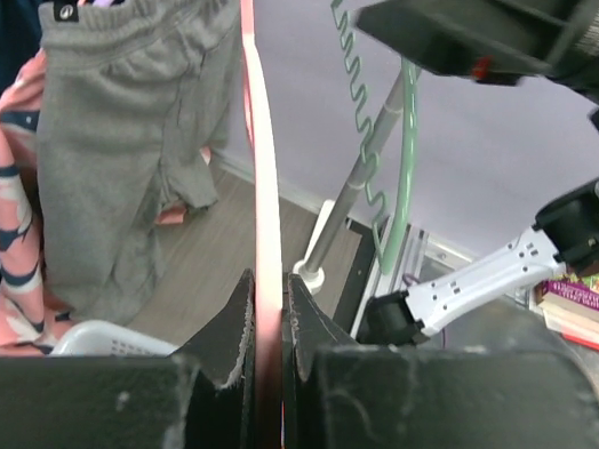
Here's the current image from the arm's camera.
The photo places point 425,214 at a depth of 0.91 m.
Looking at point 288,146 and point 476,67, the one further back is point 288,146.
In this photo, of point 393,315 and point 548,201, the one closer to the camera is point 393,315.
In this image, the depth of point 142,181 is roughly 0.59 m.
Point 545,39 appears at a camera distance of 0.24 m.
